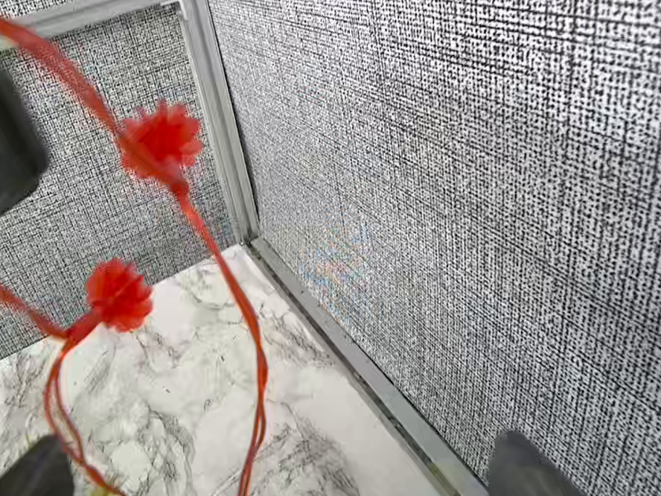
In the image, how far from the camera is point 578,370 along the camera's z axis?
0.33 meters

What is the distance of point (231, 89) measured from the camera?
2.298 ft

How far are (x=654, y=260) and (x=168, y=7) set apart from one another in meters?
0.64

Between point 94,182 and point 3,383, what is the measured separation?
0.28m

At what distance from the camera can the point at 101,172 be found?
70.9 centimetres

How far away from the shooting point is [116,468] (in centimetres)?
55.7

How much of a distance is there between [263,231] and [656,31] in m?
0.68

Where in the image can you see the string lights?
[263, 367]

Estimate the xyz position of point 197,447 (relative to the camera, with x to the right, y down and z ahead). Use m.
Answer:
(-0.151, 0.202, 0.567)

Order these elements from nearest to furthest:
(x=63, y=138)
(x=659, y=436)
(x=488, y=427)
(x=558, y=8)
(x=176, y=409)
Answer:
(x=558, y=8)
(x=659, y=436)
(x=488, y=427)
(x=176, y=409)
(x=63, y=138)

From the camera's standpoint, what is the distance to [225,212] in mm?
841

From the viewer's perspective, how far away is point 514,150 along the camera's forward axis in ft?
0.97

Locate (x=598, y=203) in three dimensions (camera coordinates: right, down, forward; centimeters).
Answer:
(13.2, -2.3, 26.5)

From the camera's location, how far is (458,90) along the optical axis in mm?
318

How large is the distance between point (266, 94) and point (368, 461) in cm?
39.6

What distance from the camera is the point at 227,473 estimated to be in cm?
54.2

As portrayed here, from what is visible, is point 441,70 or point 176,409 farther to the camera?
point 176,409

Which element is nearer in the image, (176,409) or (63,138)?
(176,409)
